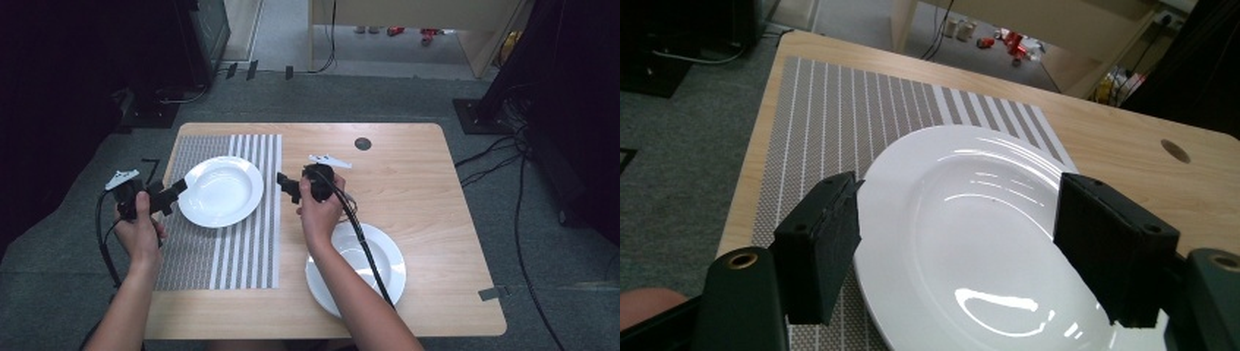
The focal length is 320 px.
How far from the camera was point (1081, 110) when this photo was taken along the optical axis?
0.448m

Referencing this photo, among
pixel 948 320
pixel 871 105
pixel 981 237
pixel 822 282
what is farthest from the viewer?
pixel 871 105

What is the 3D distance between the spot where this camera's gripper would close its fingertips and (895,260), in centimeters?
6.8

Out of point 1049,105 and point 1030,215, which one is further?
point 1049,105

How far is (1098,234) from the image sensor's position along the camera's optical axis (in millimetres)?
80

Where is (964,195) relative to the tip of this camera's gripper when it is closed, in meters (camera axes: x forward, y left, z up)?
(0.129, -0.017, -0.009)

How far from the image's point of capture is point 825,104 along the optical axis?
10.83 inches

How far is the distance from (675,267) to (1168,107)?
1.822 m

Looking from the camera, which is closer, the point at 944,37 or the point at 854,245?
the point at 854,245

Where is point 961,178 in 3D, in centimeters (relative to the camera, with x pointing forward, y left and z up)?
(24.1, -2.5, -0.3)

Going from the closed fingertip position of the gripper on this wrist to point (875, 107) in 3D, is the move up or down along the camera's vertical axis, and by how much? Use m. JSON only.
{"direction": "up", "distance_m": 0.069}

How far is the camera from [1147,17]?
1599 millimetres

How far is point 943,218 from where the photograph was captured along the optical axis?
0.222 m

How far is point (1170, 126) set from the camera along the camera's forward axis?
1.739 ft

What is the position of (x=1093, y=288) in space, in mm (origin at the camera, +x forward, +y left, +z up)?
(82, -43, -30)

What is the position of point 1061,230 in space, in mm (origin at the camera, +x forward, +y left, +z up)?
(98, -41, -17)

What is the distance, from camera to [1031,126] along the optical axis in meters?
0.370

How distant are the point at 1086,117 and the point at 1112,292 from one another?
16.53 inches

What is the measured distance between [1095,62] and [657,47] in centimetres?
211.7

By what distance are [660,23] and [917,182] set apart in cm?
155.5

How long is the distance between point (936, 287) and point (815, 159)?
4.98 inches

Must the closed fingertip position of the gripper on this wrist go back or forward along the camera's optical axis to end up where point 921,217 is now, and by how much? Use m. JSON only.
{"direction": "forward", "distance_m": 0.093}

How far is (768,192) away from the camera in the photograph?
0.674 ft

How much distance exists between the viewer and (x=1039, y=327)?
7.87 inches

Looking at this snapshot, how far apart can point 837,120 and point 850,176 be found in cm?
18.8

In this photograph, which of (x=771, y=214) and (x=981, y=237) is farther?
(x=981, y=237)

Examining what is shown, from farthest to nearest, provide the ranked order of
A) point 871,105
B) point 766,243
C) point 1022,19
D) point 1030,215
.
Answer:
point 1022,19 > point 871,105 > point 1030,215 > point 766,243
